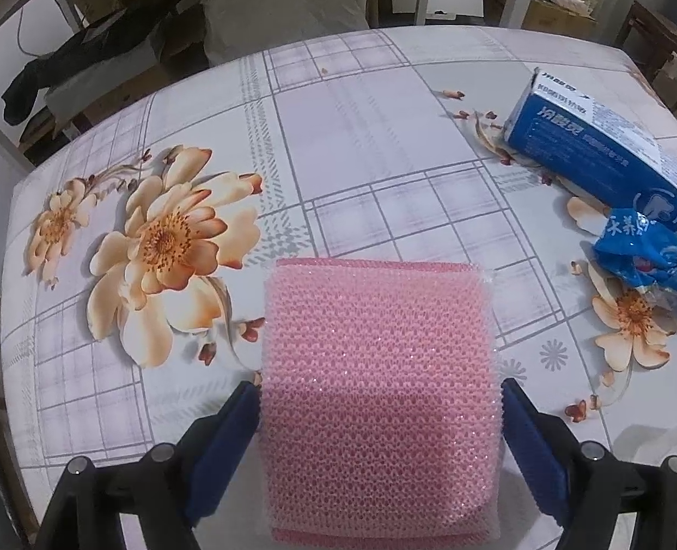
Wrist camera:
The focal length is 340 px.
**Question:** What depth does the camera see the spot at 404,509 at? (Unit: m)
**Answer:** About 0.087m from the camera.

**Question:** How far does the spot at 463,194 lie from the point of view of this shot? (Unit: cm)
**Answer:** 15.8cm.

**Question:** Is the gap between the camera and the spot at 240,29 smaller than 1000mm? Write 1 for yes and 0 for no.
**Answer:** 1

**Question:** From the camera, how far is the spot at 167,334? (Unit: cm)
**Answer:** Looks like 14.4cm.

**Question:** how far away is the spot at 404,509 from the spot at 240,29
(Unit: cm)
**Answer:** It's about 95.4cm.

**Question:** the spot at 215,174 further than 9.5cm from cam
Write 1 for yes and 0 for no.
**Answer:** 1

